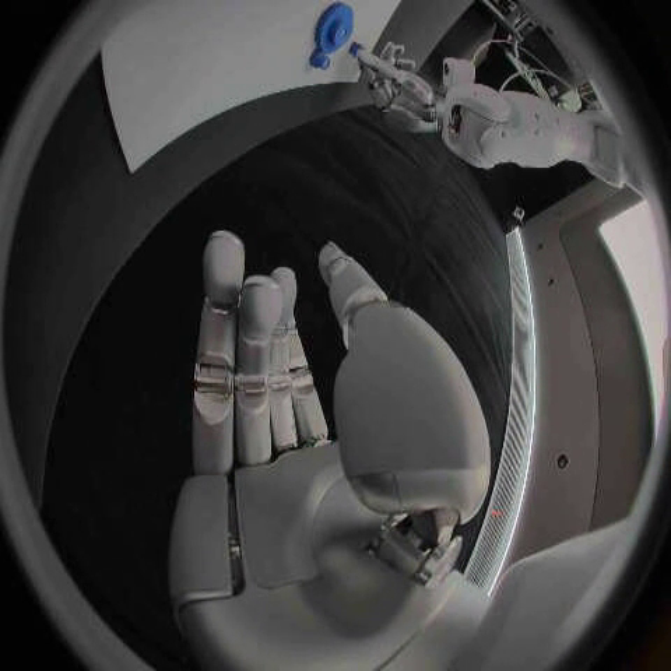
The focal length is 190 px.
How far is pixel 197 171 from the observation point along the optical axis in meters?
0.153

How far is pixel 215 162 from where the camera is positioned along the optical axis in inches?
6.63

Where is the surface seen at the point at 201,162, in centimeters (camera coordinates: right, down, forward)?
(-14.5, -15.6, 15.0)

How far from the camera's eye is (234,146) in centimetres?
17.3

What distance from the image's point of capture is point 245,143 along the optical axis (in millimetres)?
185

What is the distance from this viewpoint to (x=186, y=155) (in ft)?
0.408

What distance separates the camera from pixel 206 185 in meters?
0.179

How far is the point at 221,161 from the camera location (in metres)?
0.175

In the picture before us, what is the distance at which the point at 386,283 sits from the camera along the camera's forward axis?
0.792 m

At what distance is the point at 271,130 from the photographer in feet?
0.674
